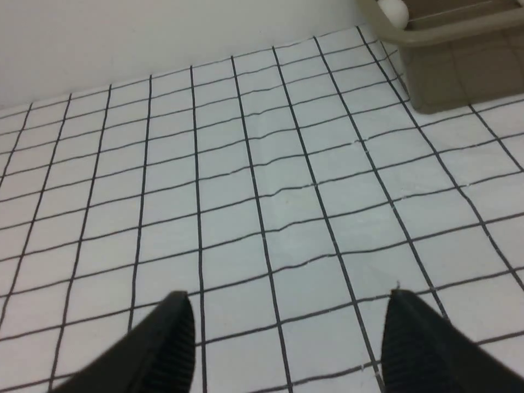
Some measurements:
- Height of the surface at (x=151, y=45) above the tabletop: 33 mm
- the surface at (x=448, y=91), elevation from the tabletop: 22 mm
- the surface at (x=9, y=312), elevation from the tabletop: 0 mm
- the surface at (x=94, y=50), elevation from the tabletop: 41 mm
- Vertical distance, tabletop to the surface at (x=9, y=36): 76 mm
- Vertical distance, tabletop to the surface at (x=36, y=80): 23 mm
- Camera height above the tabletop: 257 mm
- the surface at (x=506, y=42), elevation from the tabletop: 60 mm
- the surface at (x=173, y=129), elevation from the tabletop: 0 mm
